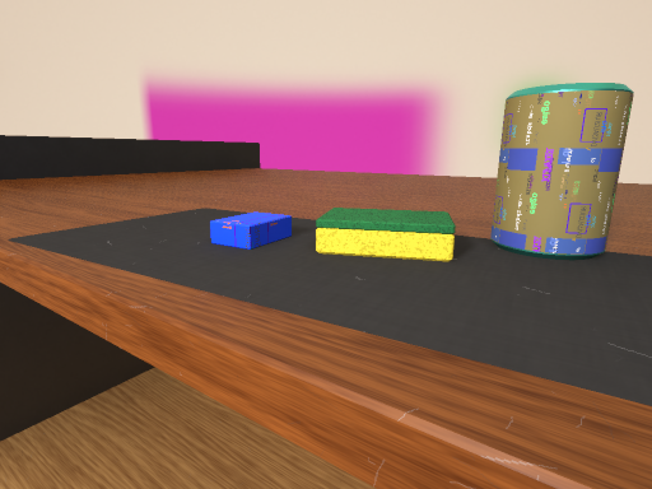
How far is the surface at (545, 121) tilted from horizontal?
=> 90°
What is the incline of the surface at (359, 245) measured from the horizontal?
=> 90°
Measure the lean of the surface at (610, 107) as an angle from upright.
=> 0°
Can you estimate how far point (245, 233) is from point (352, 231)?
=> 7.7 cm
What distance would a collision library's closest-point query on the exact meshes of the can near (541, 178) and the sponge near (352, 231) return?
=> 3.3 cm
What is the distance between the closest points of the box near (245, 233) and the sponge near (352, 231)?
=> 3.3 cm
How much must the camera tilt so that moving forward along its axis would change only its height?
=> 76°
